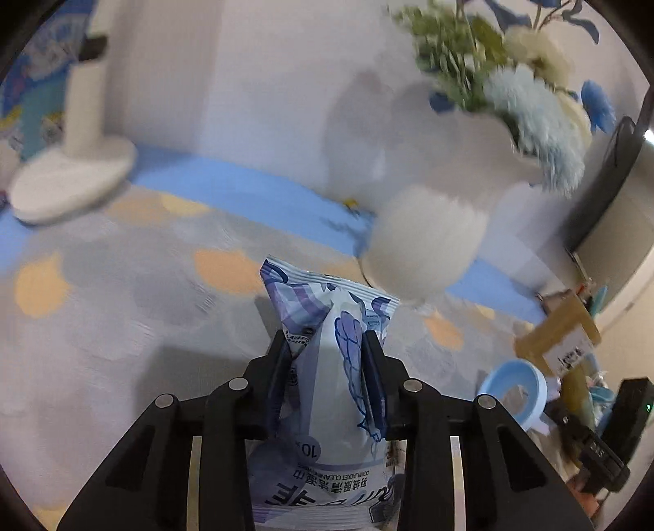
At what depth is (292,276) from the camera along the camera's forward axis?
118mm

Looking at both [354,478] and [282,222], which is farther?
[282,222]

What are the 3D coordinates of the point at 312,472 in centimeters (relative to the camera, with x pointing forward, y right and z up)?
(6.4, -0.4, -6.8)

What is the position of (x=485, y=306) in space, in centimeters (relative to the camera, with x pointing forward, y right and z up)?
(31.9, 24.3, -5.2)

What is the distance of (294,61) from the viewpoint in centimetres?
18.9

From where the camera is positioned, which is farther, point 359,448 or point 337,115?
point 337,115

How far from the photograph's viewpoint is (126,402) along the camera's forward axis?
7.8 centimetres

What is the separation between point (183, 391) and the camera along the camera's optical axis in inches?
3.83

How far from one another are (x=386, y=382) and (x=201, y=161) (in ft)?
0.921

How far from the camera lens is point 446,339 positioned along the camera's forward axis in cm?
21.4

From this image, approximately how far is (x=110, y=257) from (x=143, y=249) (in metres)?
0.024

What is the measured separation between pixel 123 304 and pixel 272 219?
5.93 inches

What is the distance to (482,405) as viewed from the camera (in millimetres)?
60

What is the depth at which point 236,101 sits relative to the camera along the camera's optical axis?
0.709ft

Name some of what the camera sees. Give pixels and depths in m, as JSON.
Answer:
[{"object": "tablecloth", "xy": [123, 327], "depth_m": 0.099}]

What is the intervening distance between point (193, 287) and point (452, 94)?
8.27 inches

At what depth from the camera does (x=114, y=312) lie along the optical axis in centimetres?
10.0

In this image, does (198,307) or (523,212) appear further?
(523,212)
